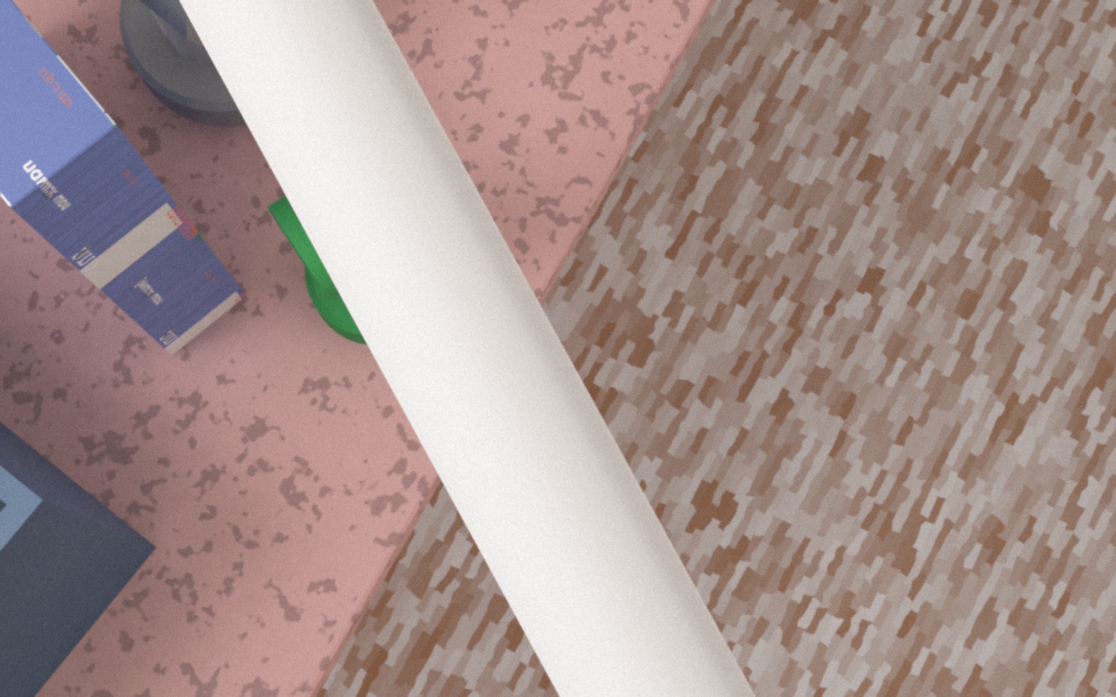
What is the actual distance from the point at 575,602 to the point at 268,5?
0.16 metres

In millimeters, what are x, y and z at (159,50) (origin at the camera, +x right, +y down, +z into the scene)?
(-220, -165, 1011)

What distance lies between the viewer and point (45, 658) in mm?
946

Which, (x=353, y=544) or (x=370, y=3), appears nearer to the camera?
(x=370, y=3)

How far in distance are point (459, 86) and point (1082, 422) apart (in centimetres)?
86.5

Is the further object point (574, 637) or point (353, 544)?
point (353, 544)

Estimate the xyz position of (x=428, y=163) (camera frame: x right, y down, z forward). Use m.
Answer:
(-0.031, -0.045, 0.442)

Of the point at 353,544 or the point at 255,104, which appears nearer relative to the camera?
the point at 255,104

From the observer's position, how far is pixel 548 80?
3.424 ft

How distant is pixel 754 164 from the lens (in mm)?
1735

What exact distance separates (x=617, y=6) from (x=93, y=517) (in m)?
0.42

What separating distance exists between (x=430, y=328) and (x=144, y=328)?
539mm

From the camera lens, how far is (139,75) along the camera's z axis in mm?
1013

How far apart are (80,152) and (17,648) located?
0.29m

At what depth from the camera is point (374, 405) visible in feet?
3.30

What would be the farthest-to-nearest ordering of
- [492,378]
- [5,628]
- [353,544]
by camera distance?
[353,544] → [5,628] → [492,378]

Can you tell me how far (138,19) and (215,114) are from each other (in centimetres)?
6.8

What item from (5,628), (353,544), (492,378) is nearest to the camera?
(492,378)

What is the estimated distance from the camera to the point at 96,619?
98.2 centimetres

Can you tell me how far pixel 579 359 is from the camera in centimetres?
169.8

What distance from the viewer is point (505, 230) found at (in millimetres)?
1026

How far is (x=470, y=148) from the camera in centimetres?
103.6

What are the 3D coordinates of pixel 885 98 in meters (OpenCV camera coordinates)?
(0.312, -0.239, 1.747)
